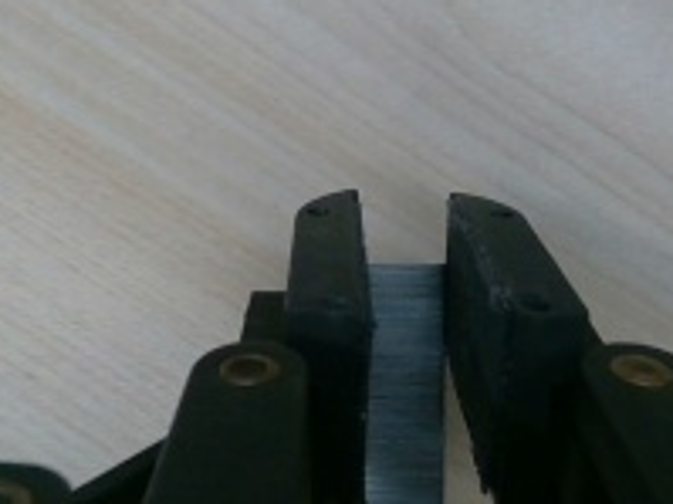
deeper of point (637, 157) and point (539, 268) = point (637, 157)
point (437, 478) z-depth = 9.6 cm
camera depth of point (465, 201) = 9.7 cm
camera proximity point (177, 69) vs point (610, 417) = point (610, 417)
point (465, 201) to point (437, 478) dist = 3.6 cm
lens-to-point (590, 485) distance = 7.1 cm
